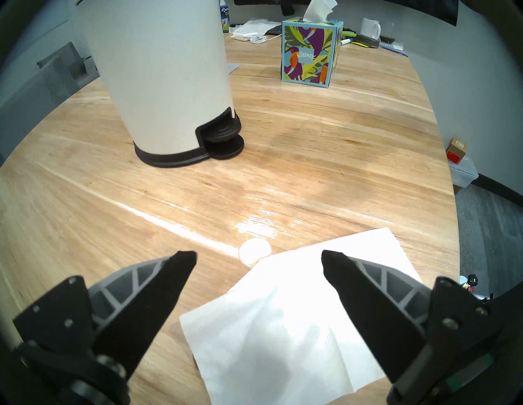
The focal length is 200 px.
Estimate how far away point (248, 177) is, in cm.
26.2
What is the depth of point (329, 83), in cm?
41.8
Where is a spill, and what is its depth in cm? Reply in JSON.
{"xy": [254, 248], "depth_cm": 20.2}
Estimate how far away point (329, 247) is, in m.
0.194
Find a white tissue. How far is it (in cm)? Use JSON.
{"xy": [283, 325], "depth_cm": 15.8}
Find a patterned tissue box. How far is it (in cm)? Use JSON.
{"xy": [310, 54], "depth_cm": 38.2}
